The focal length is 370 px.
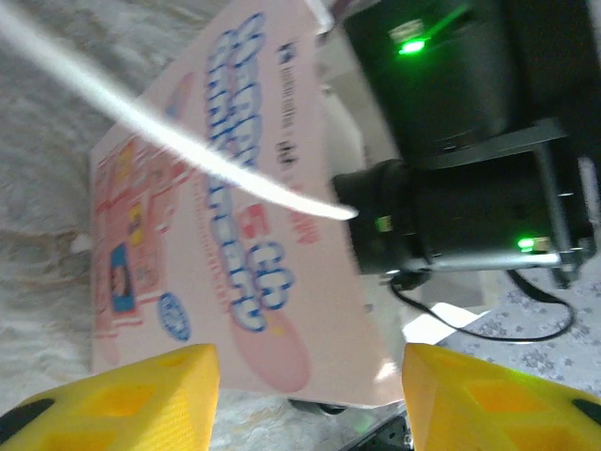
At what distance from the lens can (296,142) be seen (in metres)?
0.139

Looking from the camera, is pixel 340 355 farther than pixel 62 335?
No

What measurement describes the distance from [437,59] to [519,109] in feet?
0.106

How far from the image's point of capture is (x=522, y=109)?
11.7cm

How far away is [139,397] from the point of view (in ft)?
0.230

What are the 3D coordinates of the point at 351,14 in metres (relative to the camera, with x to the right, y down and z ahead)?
(0.014, -0.066, 0.113)

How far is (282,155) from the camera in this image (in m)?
0.144

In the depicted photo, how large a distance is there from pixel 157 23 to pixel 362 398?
18.85 inches

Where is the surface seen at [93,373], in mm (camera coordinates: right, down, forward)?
(-183, 127, 315)

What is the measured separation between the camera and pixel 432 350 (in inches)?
3.27

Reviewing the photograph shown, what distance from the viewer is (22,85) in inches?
12.83

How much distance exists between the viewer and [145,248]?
226 millimetres

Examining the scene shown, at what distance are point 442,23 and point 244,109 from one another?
8.8cm

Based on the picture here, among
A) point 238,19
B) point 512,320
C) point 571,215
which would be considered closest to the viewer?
point 571,215

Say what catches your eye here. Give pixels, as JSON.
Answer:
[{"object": "handle", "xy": [188, 151]}]

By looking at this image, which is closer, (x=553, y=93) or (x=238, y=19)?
(x=553, y=93)

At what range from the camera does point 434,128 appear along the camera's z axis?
124mm

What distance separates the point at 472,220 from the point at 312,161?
0.068 m
